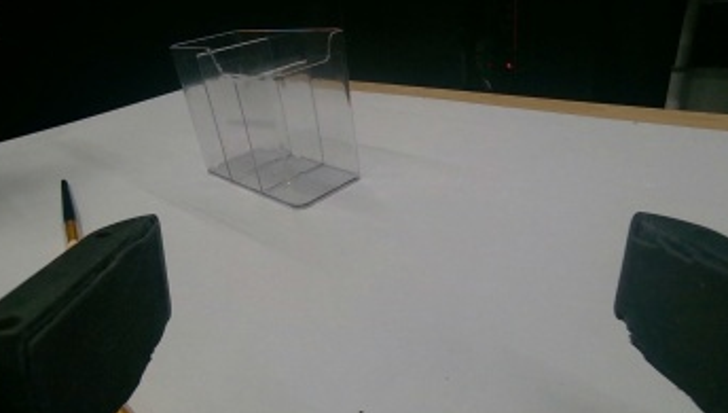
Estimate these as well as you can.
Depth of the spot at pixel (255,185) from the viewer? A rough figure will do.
Maybe 32 cm.
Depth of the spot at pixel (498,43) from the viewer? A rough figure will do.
Maybe 200 cm.
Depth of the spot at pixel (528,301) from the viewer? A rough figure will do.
Maybe 20 cm.
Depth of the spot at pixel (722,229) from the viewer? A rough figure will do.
Maybe 23 cm.
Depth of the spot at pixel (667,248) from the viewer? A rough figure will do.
Maybe 7 cm.
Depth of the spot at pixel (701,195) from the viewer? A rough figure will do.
Maybe 26 cm.
